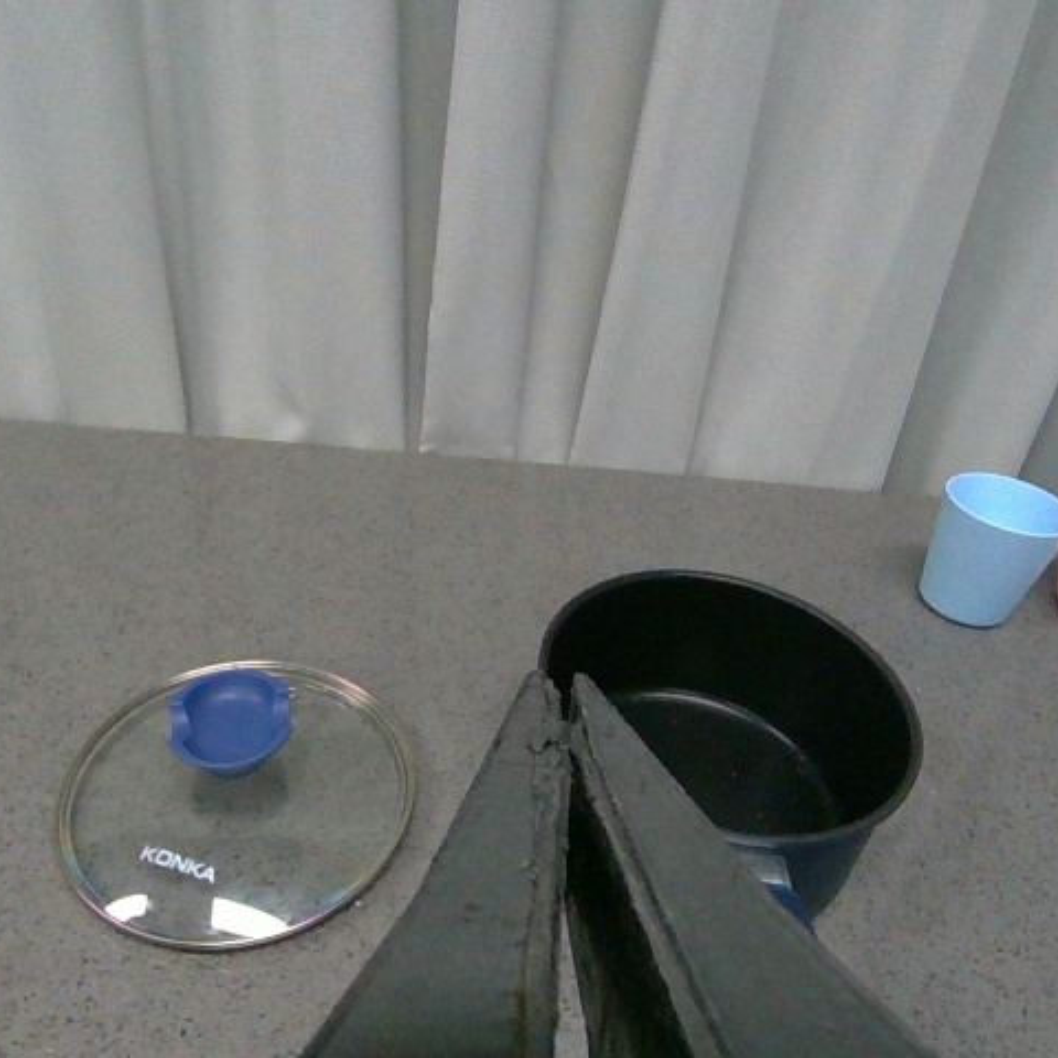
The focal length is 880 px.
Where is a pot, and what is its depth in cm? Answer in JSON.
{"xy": [776, 717], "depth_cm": 46.8}
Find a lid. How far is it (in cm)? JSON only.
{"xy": [236, 803], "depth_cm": 41.9}
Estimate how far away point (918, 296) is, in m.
0.647
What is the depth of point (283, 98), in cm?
58.7
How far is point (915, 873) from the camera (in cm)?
41.7
